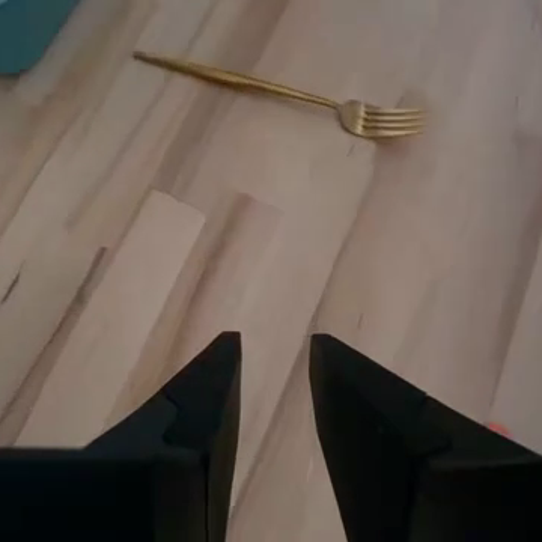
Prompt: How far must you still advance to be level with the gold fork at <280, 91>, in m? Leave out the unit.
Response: 0.286

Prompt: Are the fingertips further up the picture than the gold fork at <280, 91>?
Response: No

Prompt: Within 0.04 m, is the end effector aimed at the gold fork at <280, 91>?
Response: No

